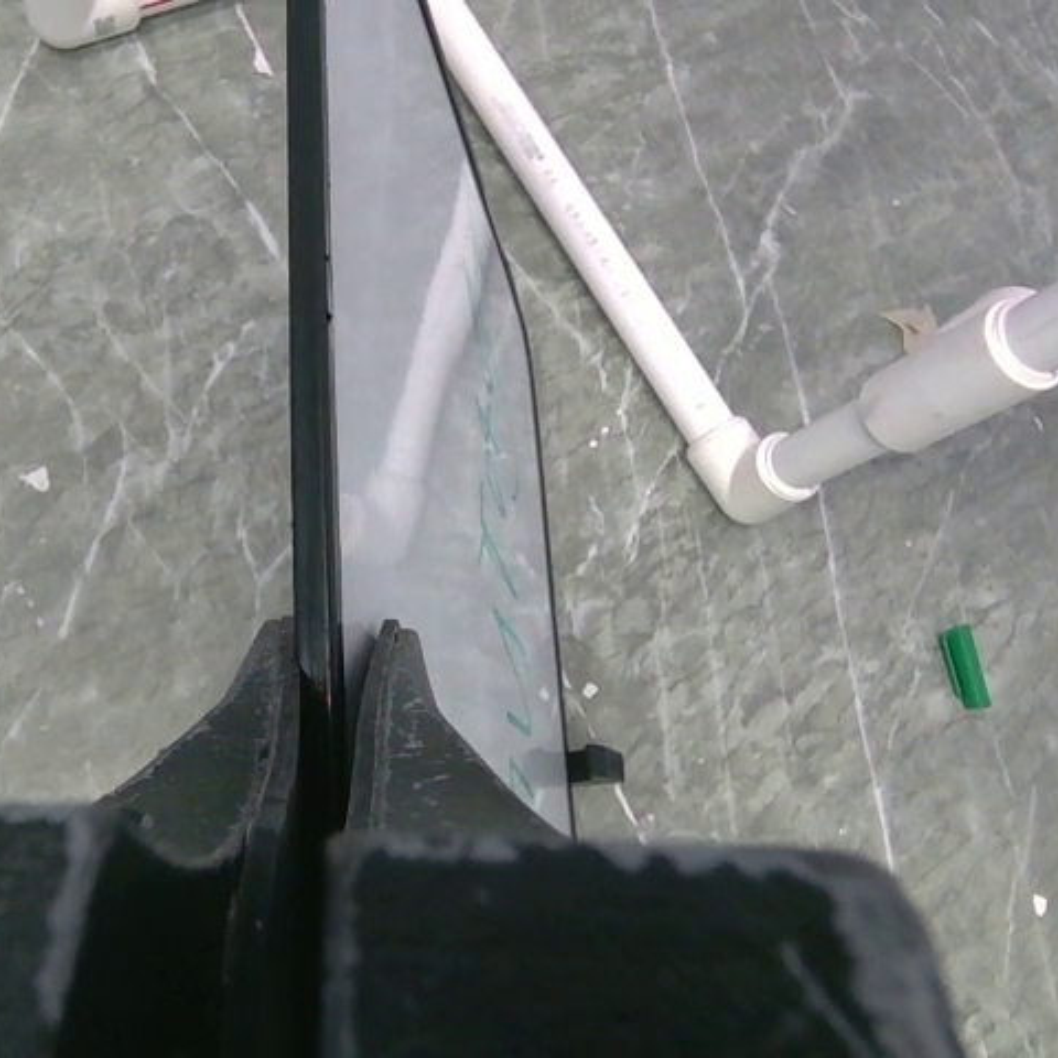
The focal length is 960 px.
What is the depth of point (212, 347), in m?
0.439
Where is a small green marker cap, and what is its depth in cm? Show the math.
Pixel: (959, 644)
Endpoints: (953, 630), (975, 708)
Size in the image = sqrt((975 - 953)^2 + (708 - 630)^2) = 81 px
Real size ≈ 4.0 cm
Depth = focal length * real size / size in the image = 960 * 4.0 / 81 = 47.4 cm
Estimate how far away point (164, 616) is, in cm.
39.9
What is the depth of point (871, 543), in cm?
48.9
